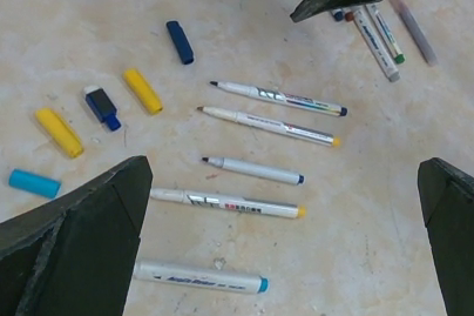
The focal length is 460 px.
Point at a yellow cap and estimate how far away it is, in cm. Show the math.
Pixel: (134, 80)
Edge pixels: (128, 70), (159, 112)
Span in the image = √((159 − 128)² + (112 − 70)²) = 52 px
Physical span ≈ 4.2 cm
Depth = focal length × physical span / span in the image = 460 × 4.2 / 52 = 37.2 cm
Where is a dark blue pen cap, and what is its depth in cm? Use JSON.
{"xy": [178, 39], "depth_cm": 40.7}
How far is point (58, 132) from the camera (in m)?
0.32
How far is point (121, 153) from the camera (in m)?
0.35
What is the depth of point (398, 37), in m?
0.55
